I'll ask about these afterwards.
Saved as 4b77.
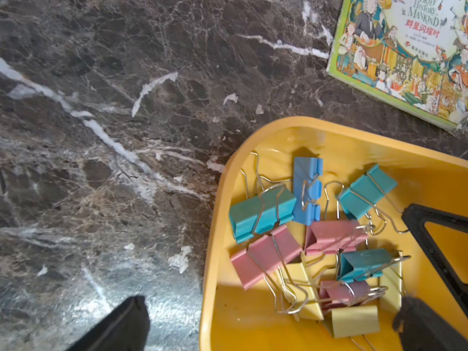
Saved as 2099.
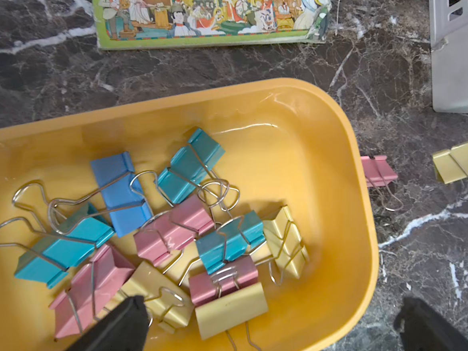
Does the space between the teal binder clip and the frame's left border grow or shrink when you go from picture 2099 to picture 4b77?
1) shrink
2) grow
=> 2
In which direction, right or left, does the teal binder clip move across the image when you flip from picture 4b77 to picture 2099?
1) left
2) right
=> 1
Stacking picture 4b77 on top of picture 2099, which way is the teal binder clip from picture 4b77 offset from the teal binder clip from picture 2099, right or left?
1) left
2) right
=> 2
